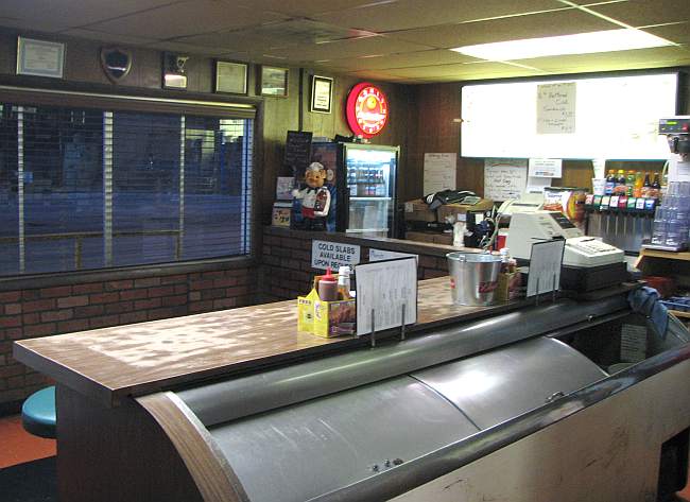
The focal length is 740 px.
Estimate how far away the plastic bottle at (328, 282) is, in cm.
223.6
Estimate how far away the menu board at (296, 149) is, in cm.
614.1
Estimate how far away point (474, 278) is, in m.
2.844
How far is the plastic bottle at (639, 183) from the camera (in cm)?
569.5
